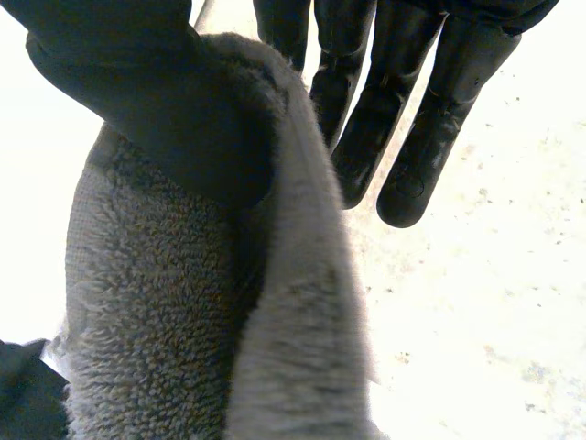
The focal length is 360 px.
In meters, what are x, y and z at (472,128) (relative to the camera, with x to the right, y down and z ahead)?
(0.330, -0.160, 0.649)

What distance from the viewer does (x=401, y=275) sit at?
0.675 m

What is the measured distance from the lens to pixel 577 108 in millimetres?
590

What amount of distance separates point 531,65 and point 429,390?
59.7 centimetres

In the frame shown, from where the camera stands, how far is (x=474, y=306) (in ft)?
2.044

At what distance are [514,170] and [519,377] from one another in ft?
1.136

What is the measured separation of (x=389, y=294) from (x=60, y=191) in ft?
2.401

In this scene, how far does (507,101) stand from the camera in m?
0.630

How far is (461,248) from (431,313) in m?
0.127

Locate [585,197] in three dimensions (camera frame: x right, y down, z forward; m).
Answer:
(0.477, -0.031, 0.576)

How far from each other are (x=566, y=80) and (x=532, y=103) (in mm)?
59

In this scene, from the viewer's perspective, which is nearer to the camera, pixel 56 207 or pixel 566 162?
pixel 566 162

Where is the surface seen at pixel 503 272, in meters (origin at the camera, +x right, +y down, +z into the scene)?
(0.364, 0.095, 0.611)

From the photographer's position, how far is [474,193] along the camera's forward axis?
2.094 ft

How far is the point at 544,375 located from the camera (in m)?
0.576

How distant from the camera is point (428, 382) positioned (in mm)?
641

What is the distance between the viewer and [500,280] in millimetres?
612

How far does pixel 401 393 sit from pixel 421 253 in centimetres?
25.9

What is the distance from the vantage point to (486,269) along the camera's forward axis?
62.1cm
